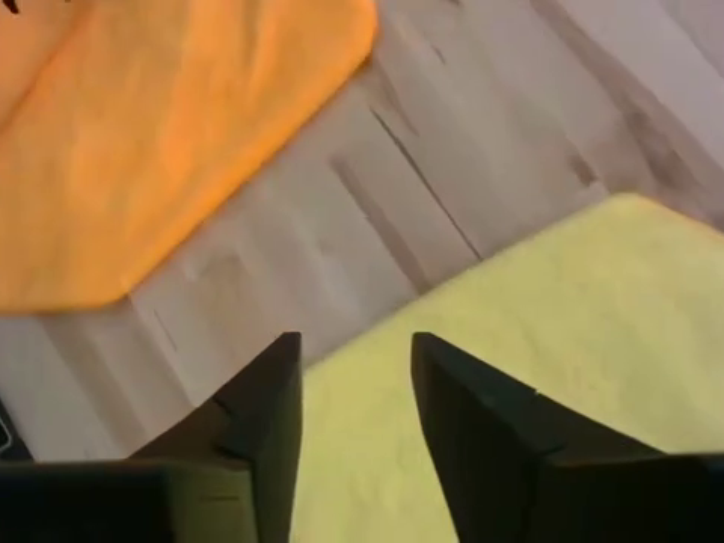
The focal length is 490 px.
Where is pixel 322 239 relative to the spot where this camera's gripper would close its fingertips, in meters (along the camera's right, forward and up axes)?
(-0.029, 0.227, 0.040)

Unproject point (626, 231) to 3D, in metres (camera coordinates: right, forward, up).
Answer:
(0.160, 0.310, 0.024)

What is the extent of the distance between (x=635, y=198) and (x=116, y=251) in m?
0.350

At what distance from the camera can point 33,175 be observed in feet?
1.188

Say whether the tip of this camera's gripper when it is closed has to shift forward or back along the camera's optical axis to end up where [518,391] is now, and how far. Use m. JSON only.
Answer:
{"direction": "back", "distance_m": 0.030}

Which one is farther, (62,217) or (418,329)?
(62,217)

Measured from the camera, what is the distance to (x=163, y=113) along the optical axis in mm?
349

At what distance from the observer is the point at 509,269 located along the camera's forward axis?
31.6 cm

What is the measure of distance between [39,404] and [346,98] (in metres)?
0.327

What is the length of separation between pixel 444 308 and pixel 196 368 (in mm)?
179

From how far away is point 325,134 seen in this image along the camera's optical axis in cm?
33.6

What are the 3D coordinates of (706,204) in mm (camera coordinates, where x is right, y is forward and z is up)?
(206, 310, 40)

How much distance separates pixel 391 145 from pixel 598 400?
0.677ft

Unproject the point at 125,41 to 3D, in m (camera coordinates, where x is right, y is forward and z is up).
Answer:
(-0.178, 0.353, 0.173)

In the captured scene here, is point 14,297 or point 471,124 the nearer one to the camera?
point 471,124

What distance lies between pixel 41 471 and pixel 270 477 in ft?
0.123

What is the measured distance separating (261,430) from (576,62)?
1.087 feet

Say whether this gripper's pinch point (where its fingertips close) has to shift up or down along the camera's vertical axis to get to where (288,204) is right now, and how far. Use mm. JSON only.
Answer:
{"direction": "up", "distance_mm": 65}

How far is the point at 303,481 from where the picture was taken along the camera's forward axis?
1.095 ft

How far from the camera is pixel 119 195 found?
13.86 inches

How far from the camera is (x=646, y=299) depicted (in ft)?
1.015

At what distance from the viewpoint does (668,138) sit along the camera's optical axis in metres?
0.312

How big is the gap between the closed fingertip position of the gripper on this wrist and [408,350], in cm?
21.8

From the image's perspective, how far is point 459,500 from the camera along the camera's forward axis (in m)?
0.085
